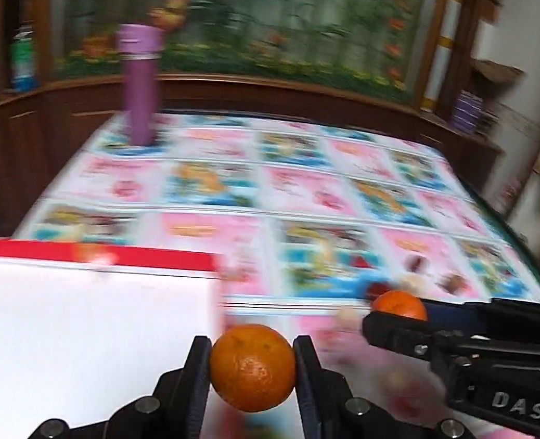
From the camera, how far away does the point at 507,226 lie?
51.3 centimetres

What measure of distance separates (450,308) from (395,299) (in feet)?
0.10

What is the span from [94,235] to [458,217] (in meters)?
0.56

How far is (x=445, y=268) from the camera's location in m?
0.37

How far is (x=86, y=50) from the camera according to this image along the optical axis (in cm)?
106.5

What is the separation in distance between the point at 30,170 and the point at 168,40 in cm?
84.3

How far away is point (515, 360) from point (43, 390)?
26.4cm

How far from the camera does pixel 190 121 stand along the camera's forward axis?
24.80 inches

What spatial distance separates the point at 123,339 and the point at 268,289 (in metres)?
0.14

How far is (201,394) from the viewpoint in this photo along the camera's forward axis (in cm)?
8.3

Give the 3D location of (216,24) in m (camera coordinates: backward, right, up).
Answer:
(-1.147, -0.203, 0.824)

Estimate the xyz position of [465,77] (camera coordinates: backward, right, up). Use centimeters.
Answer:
(-131.9, 101.0, 77.4)

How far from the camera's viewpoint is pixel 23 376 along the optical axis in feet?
0.52

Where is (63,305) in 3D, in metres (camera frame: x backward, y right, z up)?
(-0.220, -0.172, -0.066)

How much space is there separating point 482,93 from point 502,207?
0.64m

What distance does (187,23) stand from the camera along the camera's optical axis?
43.54 inches

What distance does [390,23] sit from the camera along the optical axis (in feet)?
4.08

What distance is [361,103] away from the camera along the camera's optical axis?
52.50 inches

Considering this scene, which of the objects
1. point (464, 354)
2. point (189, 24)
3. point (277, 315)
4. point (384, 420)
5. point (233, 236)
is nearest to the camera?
point (384, 420)

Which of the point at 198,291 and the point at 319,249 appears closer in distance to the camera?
the point at 198,291

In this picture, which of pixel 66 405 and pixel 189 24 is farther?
pixel 189 24

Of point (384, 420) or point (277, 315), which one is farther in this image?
point (277, 315)

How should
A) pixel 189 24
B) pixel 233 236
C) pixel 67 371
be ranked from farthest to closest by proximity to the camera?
pixel 189 24 → pixel 233 236 → pixel 67 371
